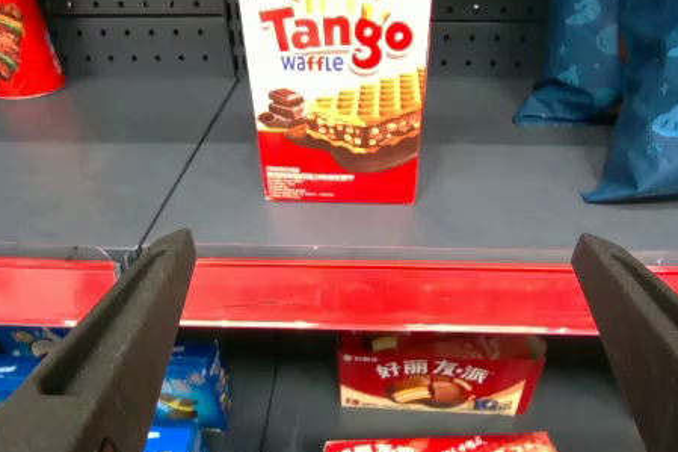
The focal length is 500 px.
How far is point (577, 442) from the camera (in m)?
0.636
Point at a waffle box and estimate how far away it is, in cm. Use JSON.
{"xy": [335, 43], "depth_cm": 28.5}
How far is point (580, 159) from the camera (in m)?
0.370
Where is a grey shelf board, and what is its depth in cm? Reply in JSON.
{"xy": [500, 210], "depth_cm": 31.7}
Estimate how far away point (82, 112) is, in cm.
44.9
